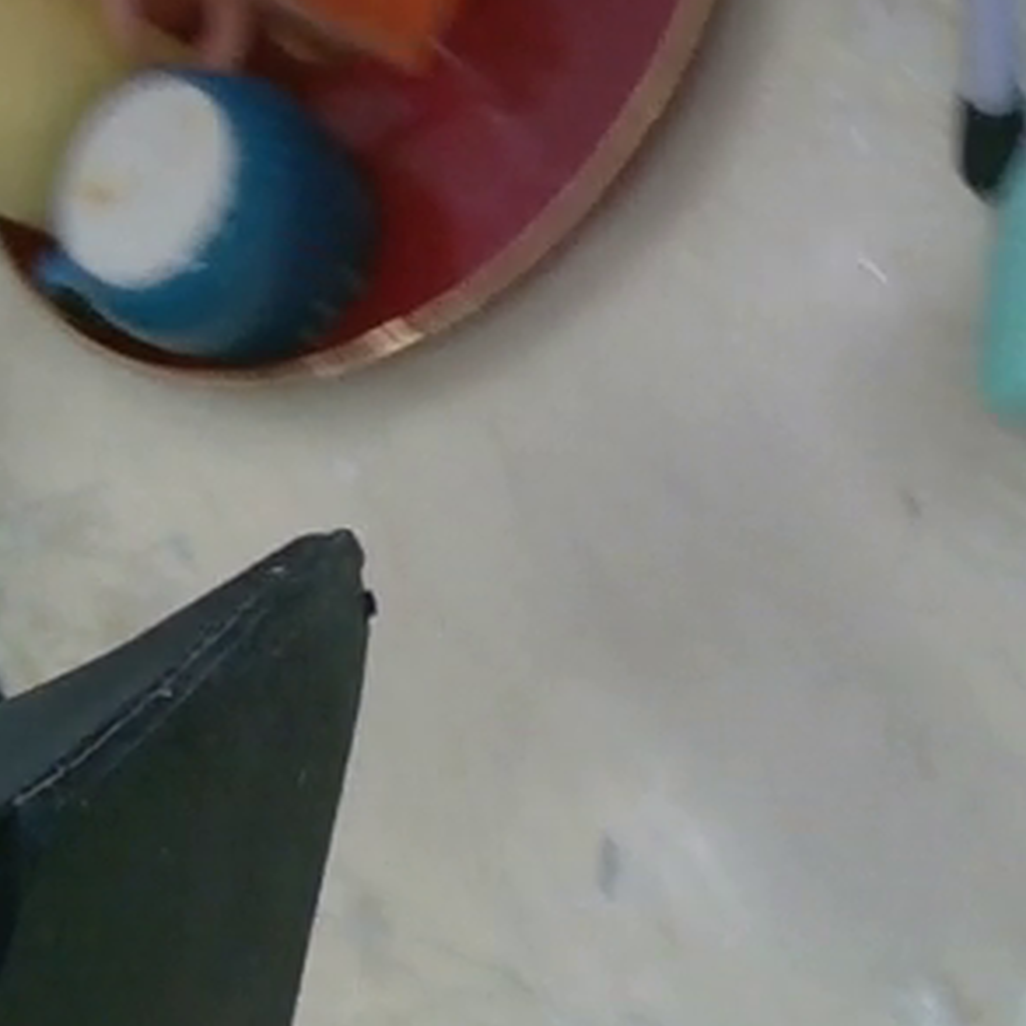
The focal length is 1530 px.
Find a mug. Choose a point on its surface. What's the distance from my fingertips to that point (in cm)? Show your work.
Where the fingertips would meet: at (698, 648), depth ≈ 14.8 cm
Mug: at (211, 215), depth ≈ 42.2 cm
Forward = object depth - fingertip depth = 42.2 - 14.8 = 27.4 cm
Right of the fingertips ≈ -13.9 cm
Down from the fingertips ≈ -7.1 cm
Distance = sqrt(forward^2 + right^2 + down^2) = sqrt(27.4^2 + (-13.9)^2 + (-7.1)^2) = 31.5 cm
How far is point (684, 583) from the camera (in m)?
0.41
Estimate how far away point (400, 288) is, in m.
0.47
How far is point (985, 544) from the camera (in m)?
0.39
